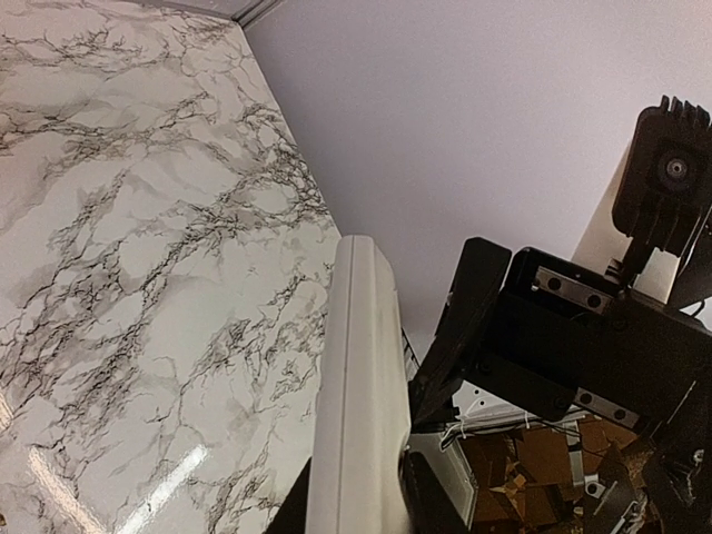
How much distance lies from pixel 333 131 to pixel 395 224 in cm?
21.1

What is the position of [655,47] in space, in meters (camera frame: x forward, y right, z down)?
(0.414, 0.488, -0.378)

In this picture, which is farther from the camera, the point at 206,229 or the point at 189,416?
the point at 206,229

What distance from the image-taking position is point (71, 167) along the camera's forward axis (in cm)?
27.9

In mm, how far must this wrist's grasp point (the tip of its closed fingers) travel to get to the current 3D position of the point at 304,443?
399

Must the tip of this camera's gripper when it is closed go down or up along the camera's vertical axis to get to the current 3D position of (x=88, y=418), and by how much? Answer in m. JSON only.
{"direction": "down", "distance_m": 0.067}

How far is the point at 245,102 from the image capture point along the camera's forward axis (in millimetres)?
550

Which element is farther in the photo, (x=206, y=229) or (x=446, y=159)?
(x=446, y=159)

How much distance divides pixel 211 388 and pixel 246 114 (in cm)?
42.1

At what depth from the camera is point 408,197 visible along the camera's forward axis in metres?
0.672

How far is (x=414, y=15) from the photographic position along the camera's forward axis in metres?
0.538

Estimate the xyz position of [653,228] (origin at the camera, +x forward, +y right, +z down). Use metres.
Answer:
(0.107, 0.105, -0.016)

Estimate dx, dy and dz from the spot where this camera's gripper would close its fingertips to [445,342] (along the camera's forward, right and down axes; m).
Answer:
(0.015, 0.023, -0.033)

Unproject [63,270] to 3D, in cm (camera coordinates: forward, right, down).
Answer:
(25.6, -26.1, -0.3)

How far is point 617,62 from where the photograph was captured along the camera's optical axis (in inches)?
17.88

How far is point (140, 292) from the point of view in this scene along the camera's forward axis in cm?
32.3

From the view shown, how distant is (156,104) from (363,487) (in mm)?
489

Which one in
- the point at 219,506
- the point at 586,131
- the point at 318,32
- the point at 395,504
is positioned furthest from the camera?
the point at 318,32

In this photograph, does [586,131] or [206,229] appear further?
[586,131]

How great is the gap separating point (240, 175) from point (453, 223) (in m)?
0.377

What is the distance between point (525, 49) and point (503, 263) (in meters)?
0.561

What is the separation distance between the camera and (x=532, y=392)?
0.499ft

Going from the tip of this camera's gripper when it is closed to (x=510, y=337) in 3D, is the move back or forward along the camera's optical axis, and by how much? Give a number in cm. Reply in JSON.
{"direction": "forward", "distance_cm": 6.7}

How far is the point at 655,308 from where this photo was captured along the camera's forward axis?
118mm

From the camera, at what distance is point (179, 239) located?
38.1cm

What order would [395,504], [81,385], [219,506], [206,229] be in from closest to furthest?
[395,504]
[81,385]
[219,506]
[206,229]

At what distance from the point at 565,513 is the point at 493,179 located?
118.71 inches
